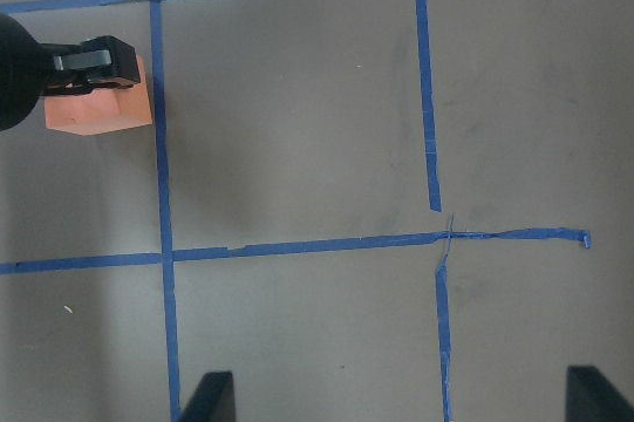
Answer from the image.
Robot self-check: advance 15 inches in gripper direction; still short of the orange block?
no

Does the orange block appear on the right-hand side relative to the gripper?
no

